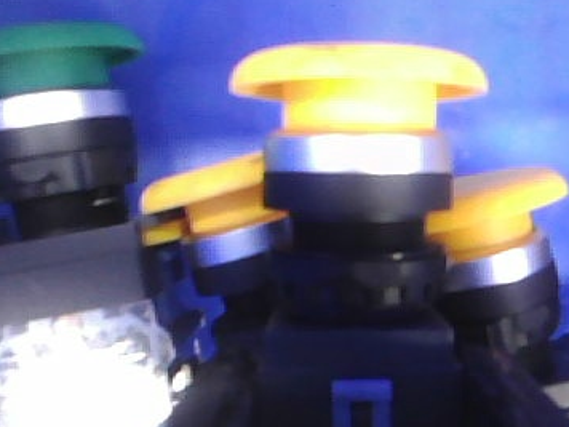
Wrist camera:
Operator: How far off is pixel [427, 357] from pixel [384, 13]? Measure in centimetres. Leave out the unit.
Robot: 8.7
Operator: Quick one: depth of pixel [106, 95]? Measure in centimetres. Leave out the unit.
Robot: 15.1
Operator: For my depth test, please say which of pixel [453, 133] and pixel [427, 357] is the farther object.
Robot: pixel [453, 133]
